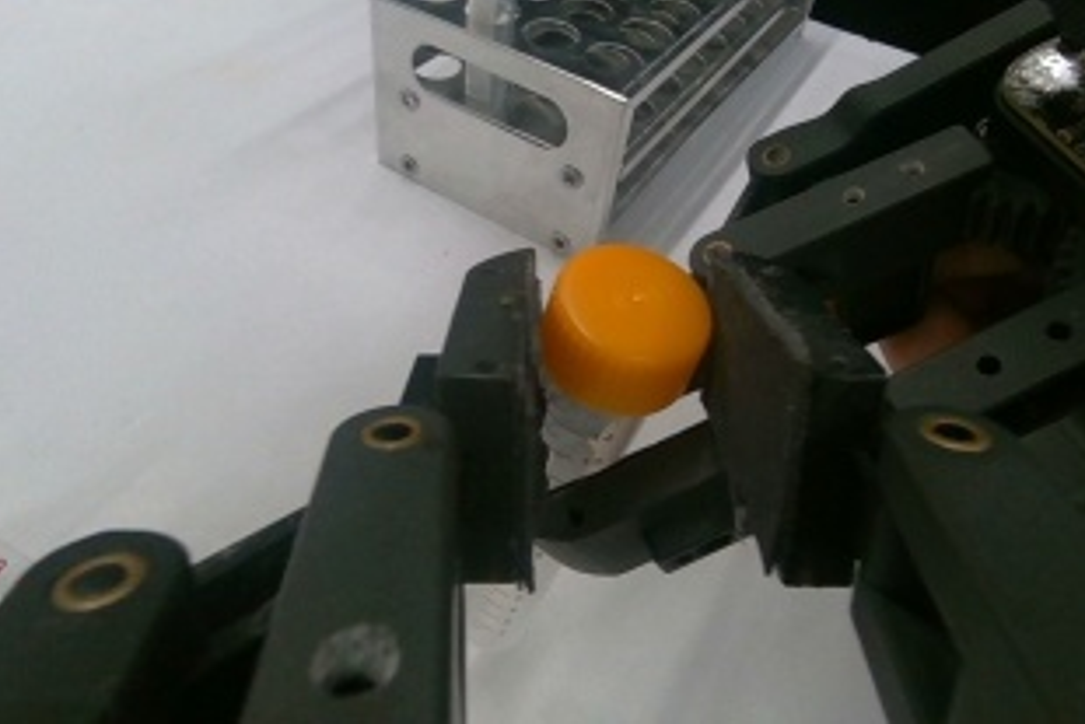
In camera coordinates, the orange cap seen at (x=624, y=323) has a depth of 94 mm.
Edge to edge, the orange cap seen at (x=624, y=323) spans 20 mm.
